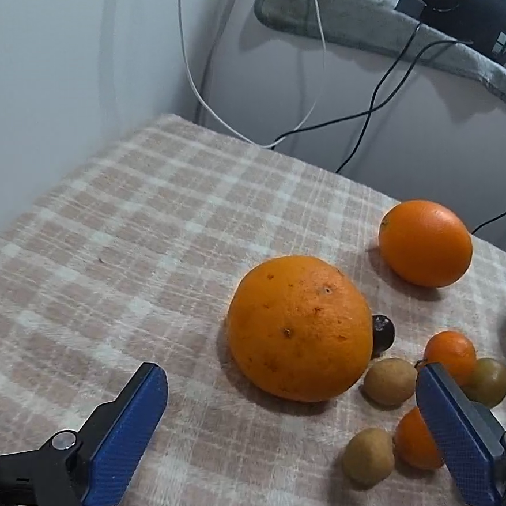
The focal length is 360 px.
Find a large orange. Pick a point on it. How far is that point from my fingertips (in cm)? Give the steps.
Where the fingertips would meet: at (291, 361), depth ≈ 13.1 cm
Large orange: at (297, 323), depth ≈ 14.4 cm
Forward = object depth − fingertip depth = 14.4 − 13.1 = 1.3 cm
Right of the fingertips ≈ 0.2 cm
Down from the fingertips ≈ -1.3 cm
Total distance = √(forward² + right² + down²) = √(1.3² + 0.2² + (-1.3)²) = 1.8 cm
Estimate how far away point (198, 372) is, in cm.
16.3
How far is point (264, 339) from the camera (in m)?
0.145
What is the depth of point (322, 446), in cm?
15.5
